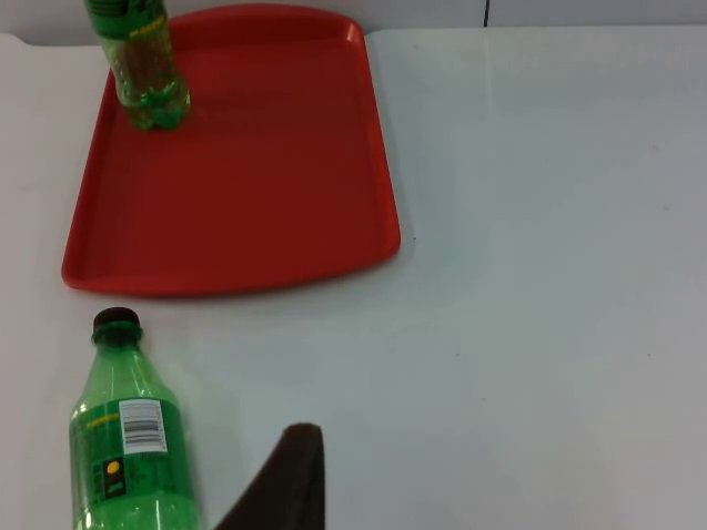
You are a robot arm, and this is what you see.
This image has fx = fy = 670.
Find the distance between point <458, 50> and the camera. In mm, please. Roughly is fine. Reply in plain English. Answer: 711 mm, roughly.
Find the distance between point <389, 250> and the camera. In mm, please. Roughly is fine. Reply in plain English. Answer: 511 mm, roughly.
Find the distance between point <416, 291> and the camera. In mm, please. Roughly is fine. Reply in plain English. Answer: 498 mm, roughly.
